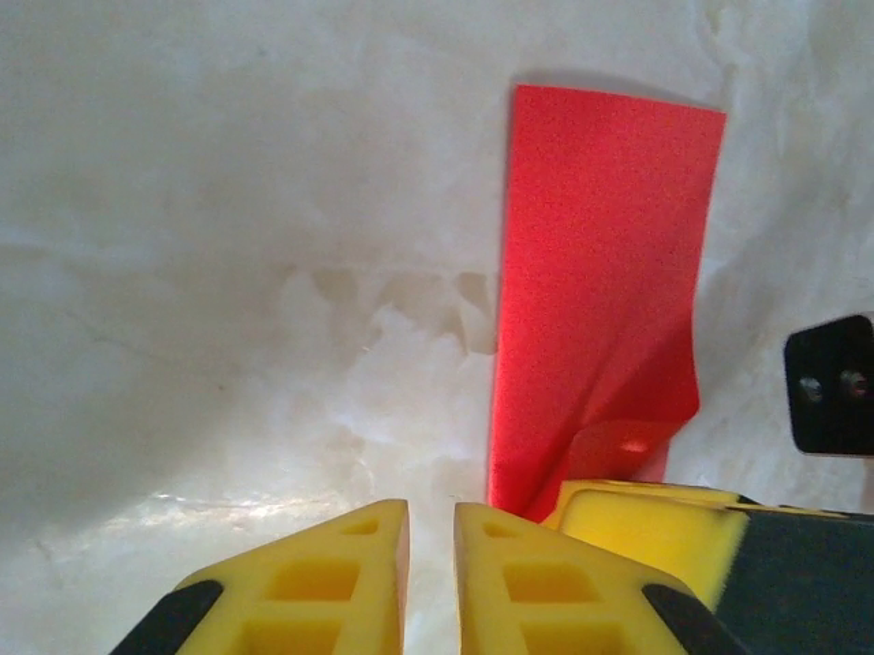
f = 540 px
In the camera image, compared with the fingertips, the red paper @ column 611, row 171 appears higher.
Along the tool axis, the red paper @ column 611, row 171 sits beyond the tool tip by 3 inches.
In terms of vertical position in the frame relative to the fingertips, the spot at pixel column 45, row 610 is further down.
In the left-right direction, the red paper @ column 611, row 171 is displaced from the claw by 2 inches right.
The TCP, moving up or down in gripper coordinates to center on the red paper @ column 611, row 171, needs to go 2 inches up.
